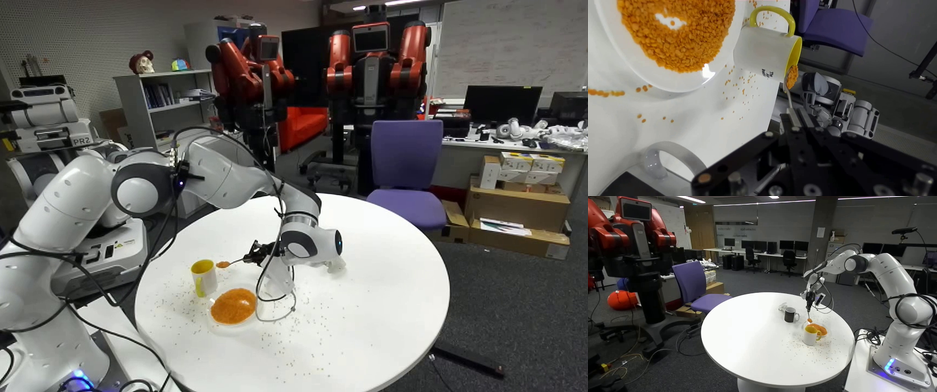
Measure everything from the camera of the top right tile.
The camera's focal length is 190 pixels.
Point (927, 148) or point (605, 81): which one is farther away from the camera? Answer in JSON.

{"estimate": "point (927, 148)"}

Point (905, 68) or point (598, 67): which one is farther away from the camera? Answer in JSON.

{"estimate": "point (905, 68)"}

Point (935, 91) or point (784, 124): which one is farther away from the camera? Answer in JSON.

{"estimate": "point (935, 91)"}

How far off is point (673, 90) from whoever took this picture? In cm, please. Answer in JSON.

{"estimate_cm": 19.0}

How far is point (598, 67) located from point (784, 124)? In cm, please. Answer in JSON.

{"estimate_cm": 14.4}

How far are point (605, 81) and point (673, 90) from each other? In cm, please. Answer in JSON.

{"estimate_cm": 5.5}

